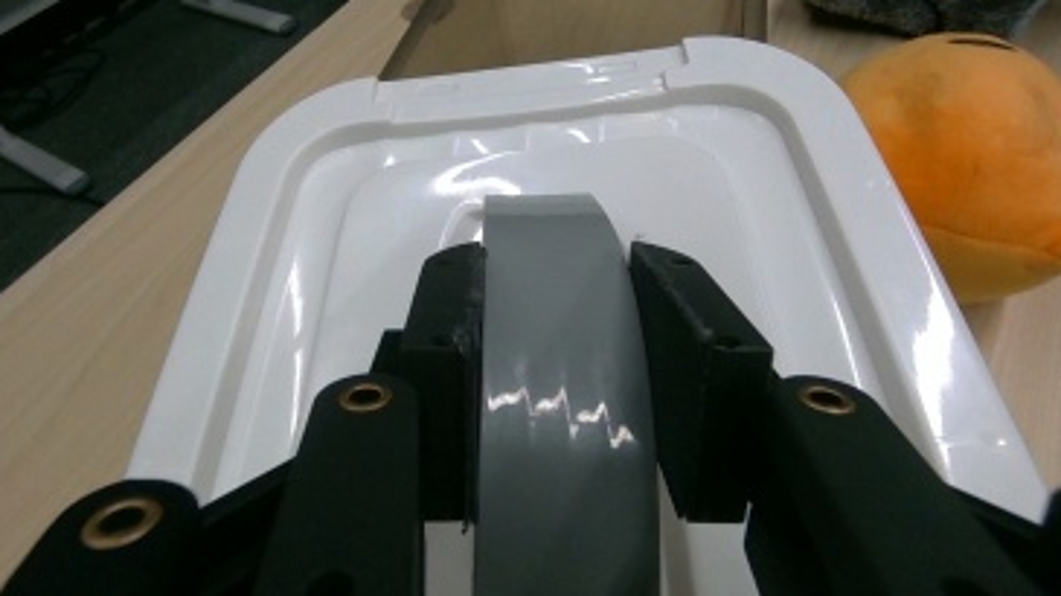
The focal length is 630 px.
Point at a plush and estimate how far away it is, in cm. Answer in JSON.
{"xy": [978, 120], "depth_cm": 25.4}
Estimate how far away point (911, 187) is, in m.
0.26
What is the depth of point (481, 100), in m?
0.20
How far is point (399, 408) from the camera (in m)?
0.07
